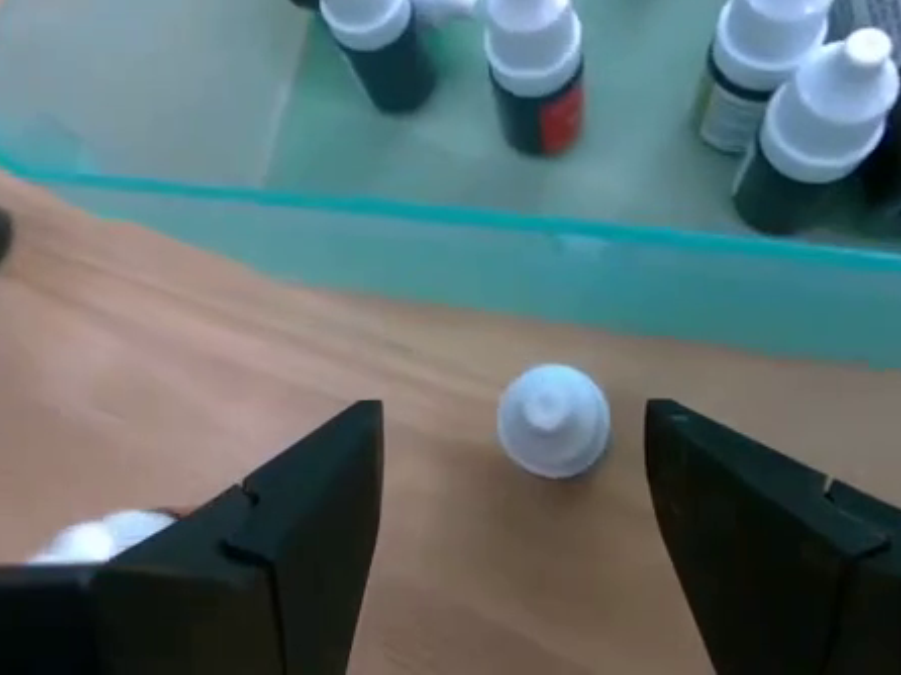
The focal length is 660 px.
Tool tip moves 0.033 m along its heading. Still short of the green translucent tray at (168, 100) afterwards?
Yes.
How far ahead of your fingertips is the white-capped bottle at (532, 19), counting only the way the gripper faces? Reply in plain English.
Projected onto the approach axis, the distance from the fingertips to the white-capped bottle at (532, 19) comes to 2.4 cm.
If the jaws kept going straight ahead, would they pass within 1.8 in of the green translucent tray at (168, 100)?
No.
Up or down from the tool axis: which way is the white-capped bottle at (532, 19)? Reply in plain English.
For pointing at the white-capped bottle at (532, 19), the required vertical shift in the tool frame is up.
